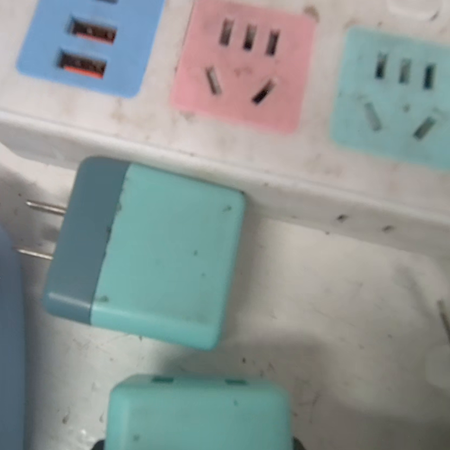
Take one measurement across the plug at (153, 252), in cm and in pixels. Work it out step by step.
Physical size ≈ 4.5 cm
Edges: (60, 232), (233, 270)
Size in the image = sqrt((233 - 60)^2 + (270 - 232)^2) = 177 px
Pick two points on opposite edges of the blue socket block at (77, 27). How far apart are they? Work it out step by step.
Physical size ≈ 3.4 cm
Edges: (33, 17), (152, 44)
Size in the image = sqrt((152 - 33)^2 + (44 - 17)^2) = 122 px
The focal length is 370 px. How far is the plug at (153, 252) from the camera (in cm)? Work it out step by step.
Distance from the camera = focal length * physical size / size in the image = 370 * 4.5 / 177 = 9.4 cm
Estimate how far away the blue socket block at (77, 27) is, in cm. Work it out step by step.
Distance from the camera = focal length * physical size / size in the image = 370 * 3.4 / 122 = 10.3 cm
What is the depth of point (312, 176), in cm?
9.2
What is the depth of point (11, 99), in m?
0.10
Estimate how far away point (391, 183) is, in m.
0.09
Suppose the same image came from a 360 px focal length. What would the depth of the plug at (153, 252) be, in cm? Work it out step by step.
Distance from the camera = focal length * physical size / size in the image = 360 * 4.5 / 177 = 9.2 cm
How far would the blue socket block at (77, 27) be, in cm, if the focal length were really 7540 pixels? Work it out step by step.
Distance from the camera = focal length * physical size / size in the image = 7540 * 3.4 / 122 = 210.1 cm
